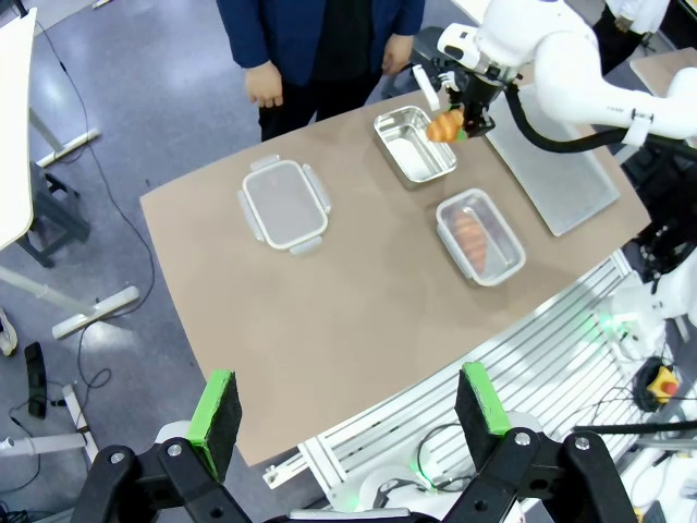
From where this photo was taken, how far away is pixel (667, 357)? around 89.7 centimeters
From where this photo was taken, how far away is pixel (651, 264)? around 187.1 centimeters
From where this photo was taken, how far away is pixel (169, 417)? around 144.7 centimeters
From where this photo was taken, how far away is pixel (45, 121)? around 181.7 centimeters
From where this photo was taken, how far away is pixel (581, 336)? around 91.5 centimeters
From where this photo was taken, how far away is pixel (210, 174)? around 80.2 centimeters
